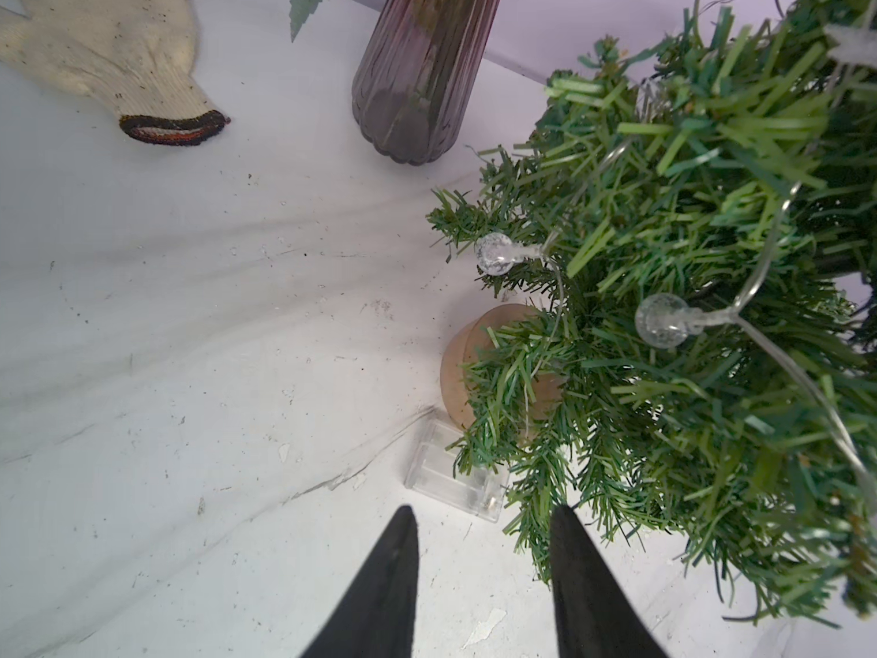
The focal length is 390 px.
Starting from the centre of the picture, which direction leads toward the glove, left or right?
Left.

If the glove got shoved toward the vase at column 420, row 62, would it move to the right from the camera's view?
Yes.

